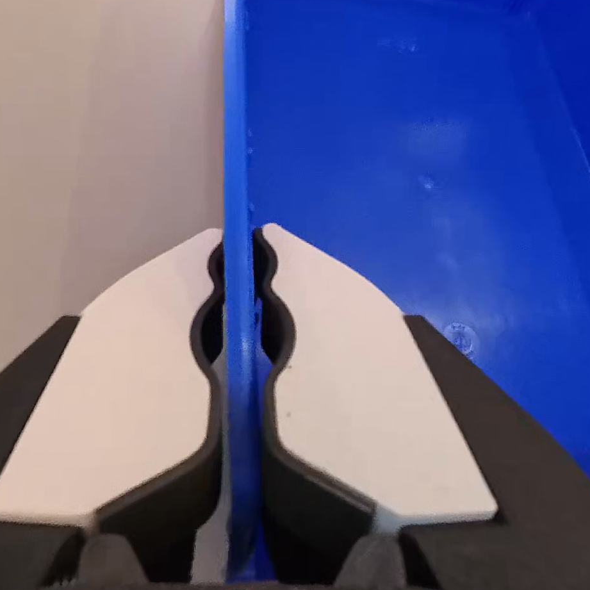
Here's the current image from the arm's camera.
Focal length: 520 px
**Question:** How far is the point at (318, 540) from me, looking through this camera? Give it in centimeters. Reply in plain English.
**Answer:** From where the picture was taken, the point at (318, 540) is about 7.4 cm away.

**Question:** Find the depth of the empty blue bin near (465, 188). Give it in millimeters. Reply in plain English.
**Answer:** Looking through the camera, the empty blue bin near (465, 188) is about 250 mm away.

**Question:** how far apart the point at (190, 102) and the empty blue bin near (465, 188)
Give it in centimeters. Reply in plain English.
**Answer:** Taking depth into account, the point at (190, 102) and the empty blue bin near (465, 188) are 13.5 cm apart.

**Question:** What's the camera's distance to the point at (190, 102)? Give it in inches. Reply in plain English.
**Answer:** From where the picture was taken, the point at (190, 102) is about 9.1 in away.

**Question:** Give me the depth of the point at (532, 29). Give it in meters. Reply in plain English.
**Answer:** Looking through the camera, the point at (532, 29) is about 0.306 m away.

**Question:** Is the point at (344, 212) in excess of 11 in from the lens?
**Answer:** No.

